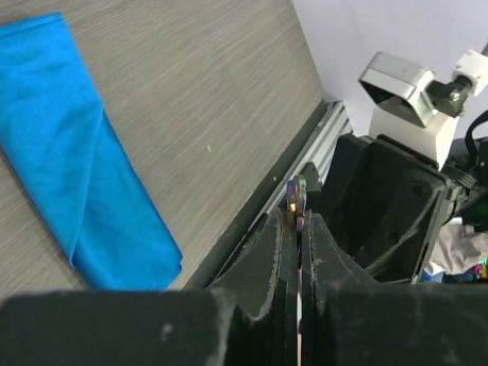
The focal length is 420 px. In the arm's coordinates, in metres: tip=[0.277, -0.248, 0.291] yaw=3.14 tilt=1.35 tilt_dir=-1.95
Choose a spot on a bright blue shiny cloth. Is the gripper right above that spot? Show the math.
Bright blue shiny cloth: at (27, 78)
Spot straight below the gripper: left of the picture
Gap right in the picture ≈ 0.012 m
Gap up in the picture ≈ 0.122 m
Picture right, in the arm's axes = (cos(yaw), sin(yaw)) = (cos(3.14), sin(3.14)) = (-1.000, 0.002)
Picture up, in the arm's axes = (-sin(yaw), cos(yaw)) = (-0.002, -1.000)
Move = gap right * picture right + gap up * picture up = 0.012 * (-1.000, 0.002) + 0.122 * (-0.002, -1.000) = (-0.012, -0.122) m
New position = tip + move = (0.277, -0.248) + (-0.012, -0.122) = (0.265, -0.370) m
Distance to move = sqrt((-0.012)^2 + (-0.122)^2) = 0.123 m
Lined up (within 0.02 m)? 0.123 >= 0.02, so no
